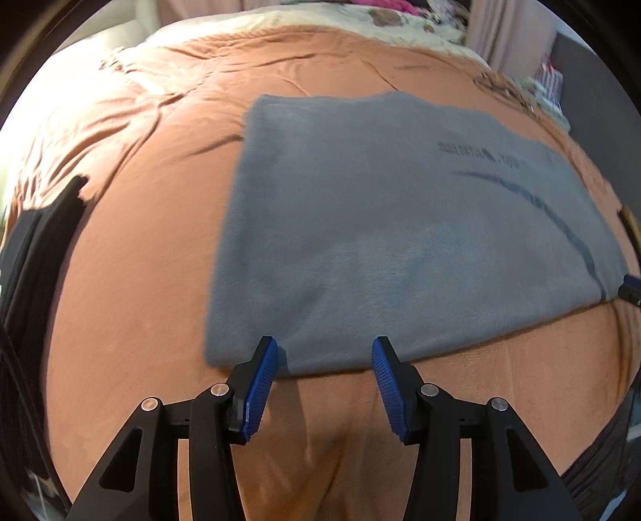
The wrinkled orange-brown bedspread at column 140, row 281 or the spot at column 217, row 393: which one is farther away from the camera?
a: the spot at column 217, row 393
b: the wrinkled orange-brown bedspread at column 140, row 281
b

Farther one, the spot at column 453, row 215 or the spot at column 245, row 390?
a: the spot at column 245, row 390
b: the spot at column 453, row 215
b

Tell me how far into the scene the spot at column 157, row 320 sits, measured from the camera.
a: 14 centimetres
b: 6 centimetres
a

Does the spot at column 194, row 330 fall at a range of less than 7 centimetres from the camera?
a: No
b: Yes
a

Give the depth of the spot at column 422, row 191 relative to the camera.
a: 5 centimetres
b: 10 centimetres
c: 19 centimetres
c

